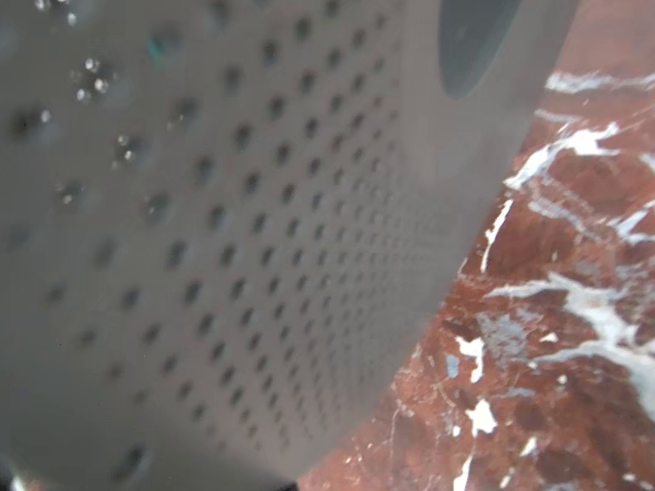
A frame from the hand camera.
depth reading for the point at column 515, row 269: 19.1 centimeters
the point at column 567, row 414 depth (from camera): 17.0 centimeters
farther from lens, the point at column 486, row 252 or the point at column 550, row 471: the point at column 486, row 252
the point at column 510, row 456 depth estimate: 17.4 centimeters
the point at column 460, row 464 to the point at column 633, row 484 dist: 5.1 centimeters
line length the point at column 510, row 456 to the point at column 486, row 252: 7.4 centimeters
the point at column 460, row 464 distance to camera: 18.1 centimeters
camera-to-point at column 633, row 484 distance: 15.8 centimeters
